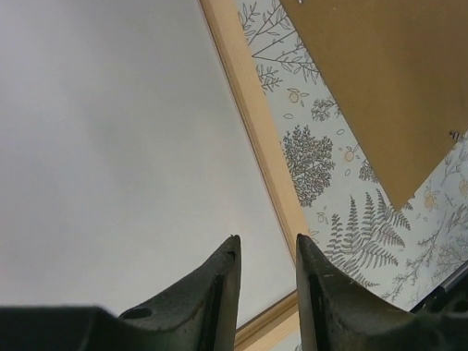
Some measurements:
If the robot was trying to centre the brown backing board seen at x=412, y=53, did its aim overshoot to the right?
no
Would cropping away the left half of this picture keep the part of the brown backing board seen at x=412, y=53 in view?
yes
